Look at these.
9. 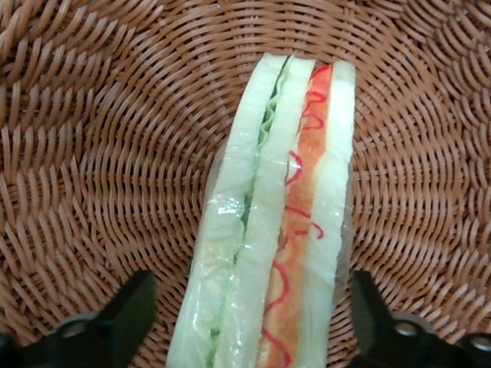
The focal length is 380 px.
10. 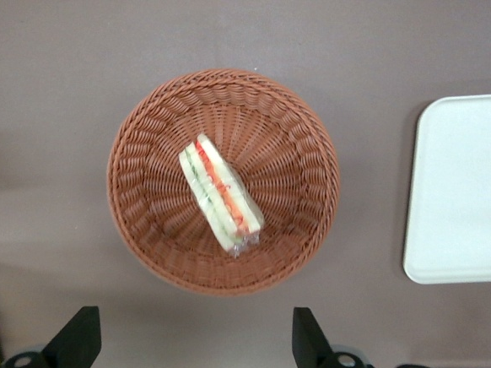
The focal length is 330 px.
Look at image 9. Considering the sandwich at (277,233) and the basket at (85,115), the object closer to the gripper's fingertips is the sandwich.
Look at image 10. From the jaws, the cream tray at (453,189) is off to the right as seen in the photo.
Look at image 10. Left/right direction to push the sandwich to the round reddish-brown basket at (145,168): left.
